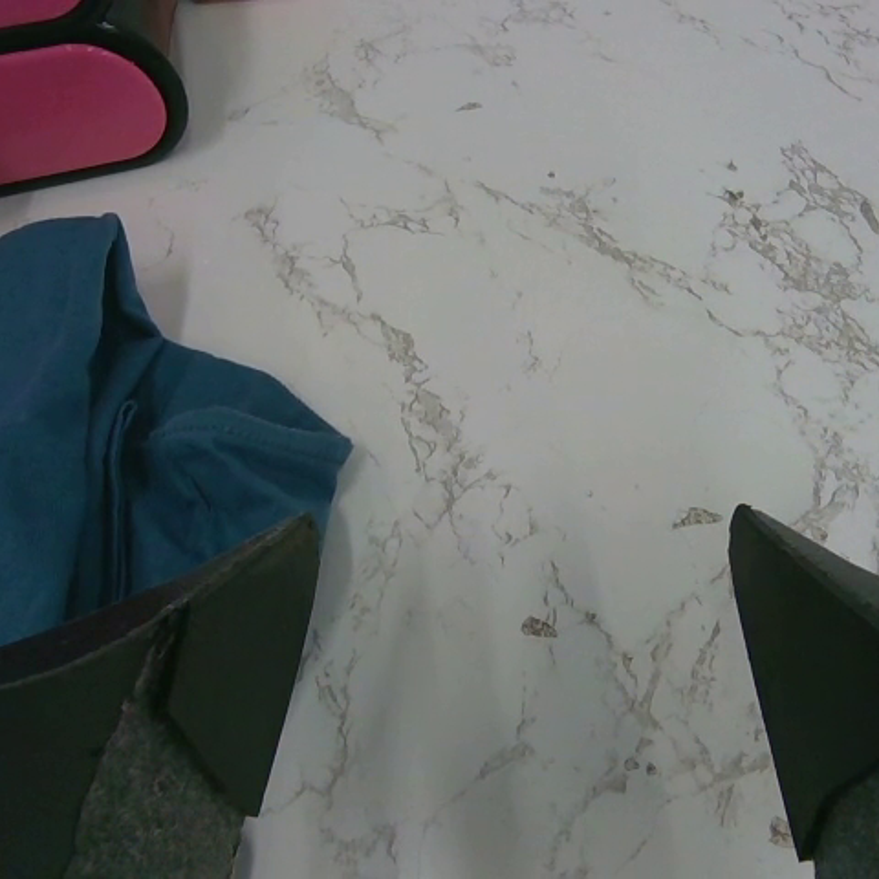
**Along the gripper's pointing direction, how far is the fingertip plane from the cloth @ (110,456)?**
55 mm.

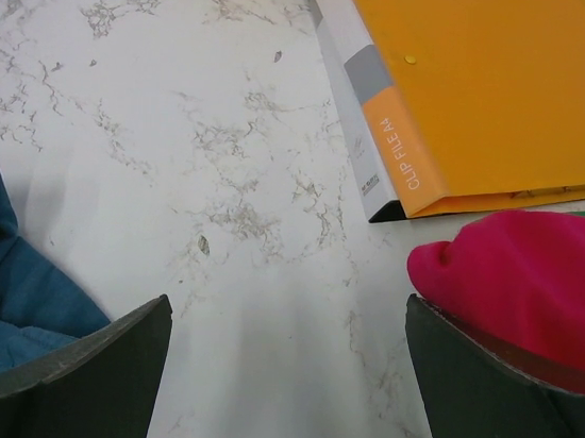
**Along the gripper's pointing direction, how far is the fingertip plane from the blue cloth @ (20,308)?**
32 mm.

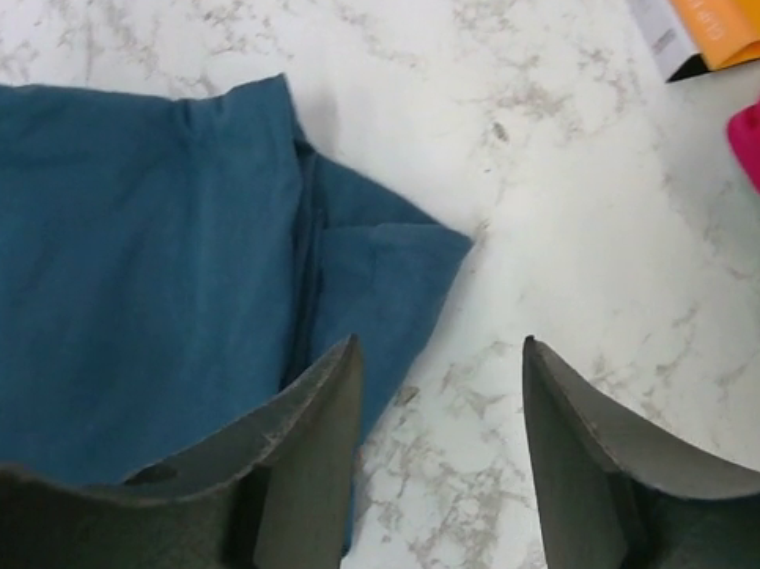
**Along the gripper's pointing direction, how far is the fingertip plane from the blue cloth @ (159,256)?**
123 mm.

